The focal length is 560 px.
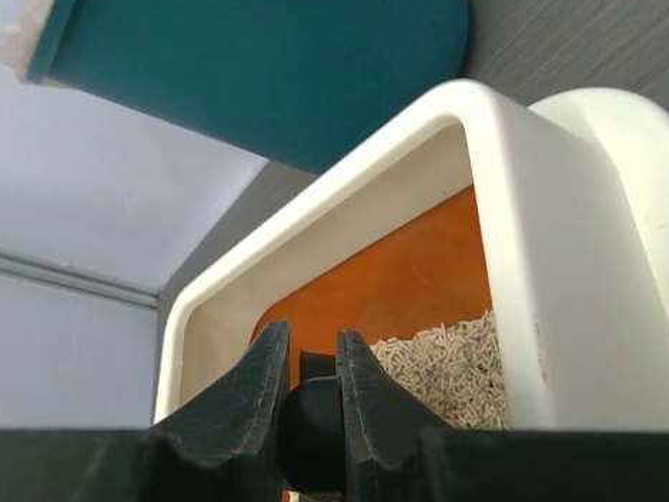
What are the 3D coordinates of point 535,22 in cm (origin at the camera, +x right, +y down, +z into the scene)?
(13.8, -15.7, 39.2)

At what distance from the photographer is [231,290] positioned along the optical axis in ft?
0.982

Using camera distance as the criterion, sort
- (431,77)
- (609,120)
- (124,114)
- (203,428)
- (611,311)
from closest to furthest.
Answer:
(203,428)
(611,311)
(609,120)
(431,77)
(124,114)

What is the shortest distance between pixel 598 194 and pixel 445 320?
0.183 m

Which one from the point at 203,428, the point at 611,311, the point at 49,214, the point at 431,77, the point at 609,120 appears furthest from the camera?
the point at 49,214

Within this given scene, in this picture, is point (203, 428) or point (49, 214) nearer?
point (203, 428)

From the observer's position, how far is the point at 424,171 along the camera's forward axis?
8.42 inches

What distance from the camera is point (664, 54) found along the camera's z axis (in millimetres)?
307

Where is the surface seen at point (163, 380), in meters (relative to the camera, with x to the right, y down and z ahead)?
(-0.094, 0.071, 0.302)

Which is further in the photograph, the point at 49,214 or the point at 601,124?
the point at 49,214

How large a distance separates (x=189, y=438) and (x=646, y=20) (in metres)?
0.351

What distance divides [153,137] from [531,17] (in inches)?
18.14

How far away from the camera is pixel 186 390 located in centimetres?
30.5

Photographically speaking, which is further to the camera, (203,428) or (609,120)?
(609,120)

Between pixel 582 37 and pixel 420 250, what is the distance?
0.612ft

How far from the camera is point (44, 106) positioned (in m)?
0.628

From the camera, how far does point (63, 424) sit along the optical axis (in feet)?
2.464

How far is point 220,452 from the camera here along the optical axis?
6.8cm

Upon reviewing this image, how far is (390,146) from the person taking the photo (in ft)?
0.649

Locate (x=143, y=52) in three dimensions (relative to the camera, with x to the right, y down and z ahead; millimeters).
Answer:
(-110, -114, 322)

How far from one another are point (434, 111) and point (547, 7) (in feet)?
0.868

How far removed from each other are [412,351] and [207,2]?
0.243 m

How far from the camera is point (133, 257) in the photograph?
0.861 m
